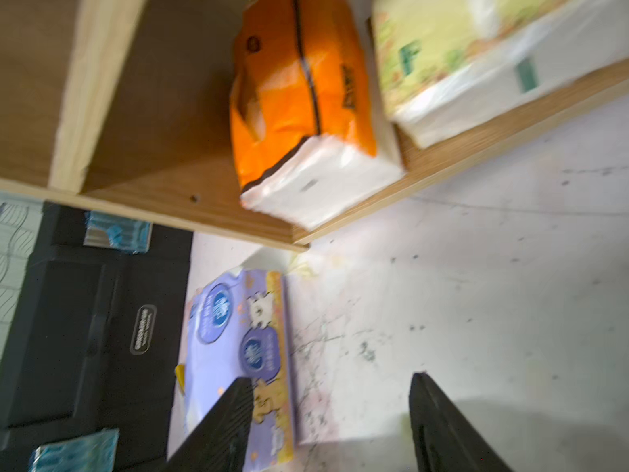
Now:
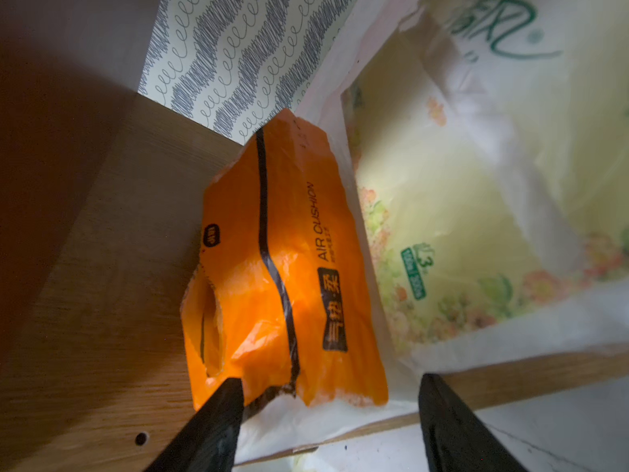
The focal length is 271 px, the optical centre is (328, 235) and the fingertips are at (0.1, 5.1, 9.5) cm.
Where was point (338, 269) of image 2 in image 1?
[353, 71]
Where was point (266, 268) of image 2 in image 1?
[301, 66]
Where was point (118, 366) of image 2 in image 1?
[173, 148]
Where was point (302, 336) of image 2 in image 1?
[325, 110]
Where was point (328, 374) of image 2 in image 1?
[344, 124]
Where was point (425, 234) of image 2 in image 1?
[417, 34]
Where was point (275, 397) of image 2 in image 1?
[308, 139]
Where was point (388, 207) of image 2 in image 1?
[395, 22]
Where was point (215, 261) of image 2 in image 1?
[257, 64]
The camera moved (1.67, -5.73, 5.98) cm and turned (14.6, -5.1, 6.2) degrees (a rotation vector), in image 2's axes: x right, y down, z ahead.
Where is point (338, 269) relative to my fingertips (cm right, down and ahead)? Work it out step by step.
Same point in image 1: (353, 71)
Lens distortion: small, but non-square pixels can throw off triangulation
Depth by eye ~ 10.2 cm
Right of the camera = (x - centre x) * depth / focal length = (338 - 328) * 10.2 / 271 = 0.4 cm
Down from the camera = (y - centre y) * depth / focal length = (269 - 235) * 10.2 / 271 = 1.3 cm
From the fingertips = (right, down, depth) - fingertips = (0.4, 1.3, 10.2) - (0.1, 5.1, 9.5) = (0.3, -3.8, 0.7) cm
Would the fingertips close on that exact spot? no
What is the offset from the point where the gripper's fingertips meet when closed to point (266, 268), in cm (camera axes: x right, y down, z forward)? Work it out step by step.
Same point in image 1: (301, 66)
Lens distortion: small, but non-square pixels can throw off triangulation
Depth by eye ~ 10.7 cm
Right of the camera = (x - centre x) * depth / focal length = (266 - 328) * 10.7 / 271 = -2.4 cm
Down from the camera = (y - centre y) * depth / focal length = (268 - 235) * 10.7 / 271 = 1.3 cm
From the fingertips = (right, down, depth) - fingertips = (-2.4, 1.3, 10.7) - (0.1, 5.1, 9.5) = (-2.5, -3.8, 1.2) cm
Would the fingertips close on that exact spot? no
